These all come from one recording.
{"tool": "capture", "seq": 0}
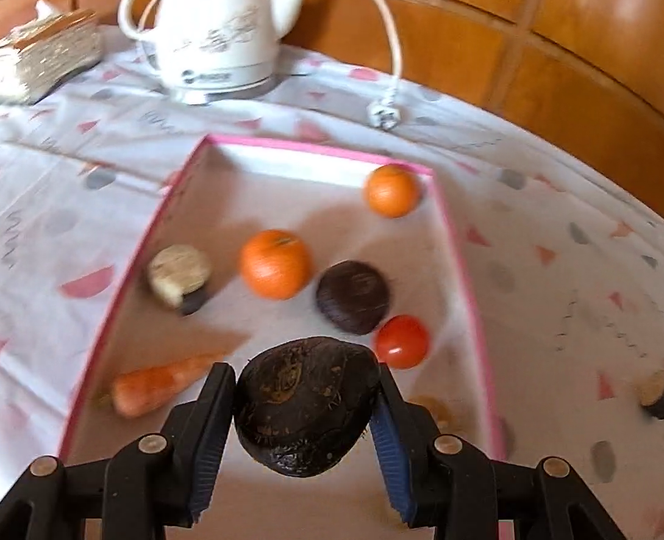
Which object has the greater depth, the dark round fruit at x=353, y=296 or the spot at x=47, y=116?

The spot at x=47, y=116.

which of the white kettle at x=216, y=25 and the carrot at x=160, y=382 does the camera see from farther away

It's the white kettle.

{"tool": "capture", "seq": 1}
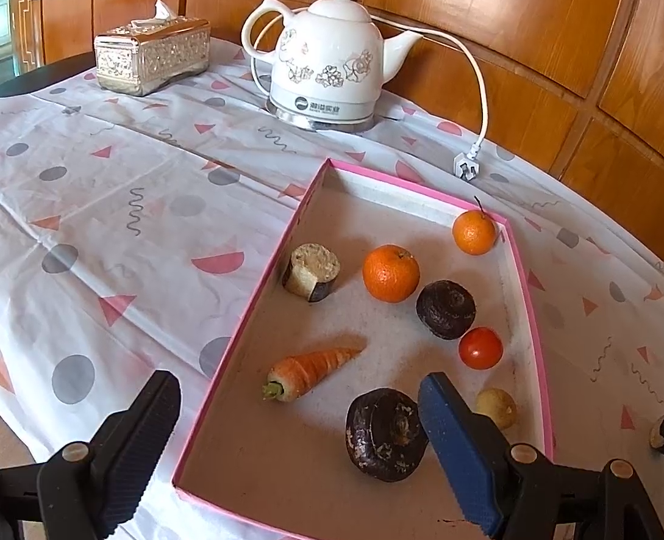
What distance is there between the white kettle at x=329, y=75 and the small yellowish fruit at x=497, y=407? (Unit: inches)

~15.4 inches

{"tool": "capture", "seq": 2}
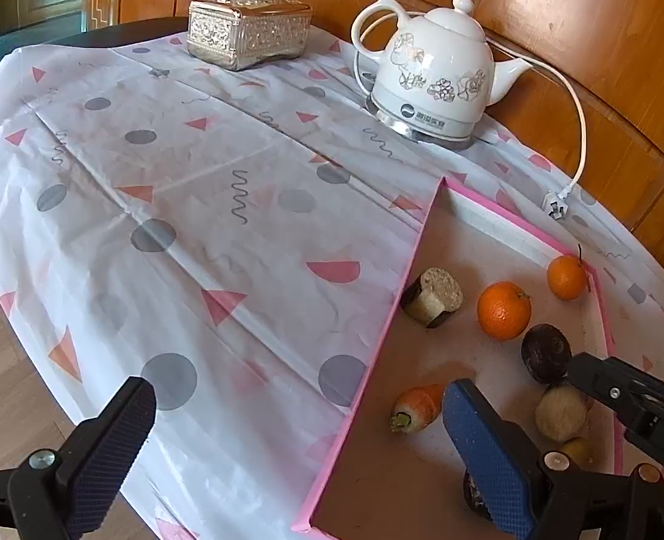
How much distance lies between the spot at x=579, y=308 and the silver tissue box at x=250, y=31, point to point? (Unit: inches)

The distance is about 20.7 inches.

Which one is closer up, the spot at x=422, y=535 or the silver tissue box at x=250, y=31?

I'd say the spot at x=422, y=535.

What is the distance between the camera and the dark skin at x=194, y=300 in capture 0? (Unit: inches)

I'd estimate 7.5 inches.

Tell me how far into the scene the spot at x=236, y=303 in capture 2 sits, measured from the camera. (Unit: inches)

Somewhere near 8.3 inches.

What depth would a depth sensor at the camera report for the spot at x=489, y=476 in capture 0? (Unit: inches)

Its depth is about 2.5 inches.

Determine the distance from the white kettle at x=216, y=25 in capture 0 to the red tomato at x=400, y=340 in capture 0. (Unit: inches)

Roughly 13.9 inches in a straight line.

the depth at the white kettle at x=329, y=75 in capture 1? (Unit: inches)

That's 16.0 inches.

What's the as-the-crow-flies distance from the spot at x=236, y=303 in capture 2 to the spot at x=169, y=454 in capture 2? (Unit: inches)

They're about 3.7 inches apart.

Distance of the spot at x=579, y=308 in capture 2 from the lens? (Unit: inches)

Somewhere near 12.0 inches.

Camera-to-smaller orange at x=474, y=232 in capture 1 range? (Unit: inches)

It's 12.3 inches away.

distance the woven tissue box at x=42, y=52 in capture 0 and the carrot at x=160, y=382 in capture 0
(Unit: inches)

Straight line: 19.7 inches.

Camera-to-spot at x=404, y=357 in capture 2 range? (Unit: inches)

It's about 8.5 inches away.

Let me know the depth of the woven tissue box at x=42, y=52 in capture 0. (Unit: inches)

It's roughly 13.0 inches from the lens.

